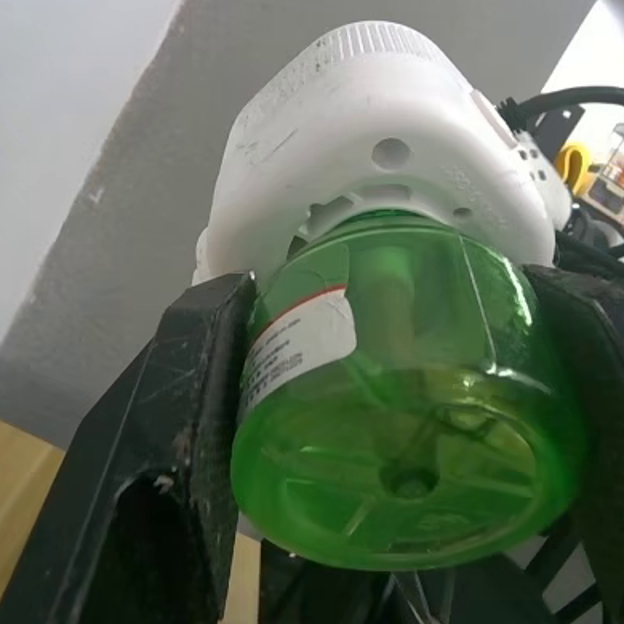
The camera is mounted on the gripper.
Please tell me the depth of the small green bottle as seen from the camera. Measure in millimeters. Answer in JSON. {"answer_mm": 69}
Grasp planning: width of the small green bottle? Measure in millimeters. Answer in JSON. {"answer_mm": 39}
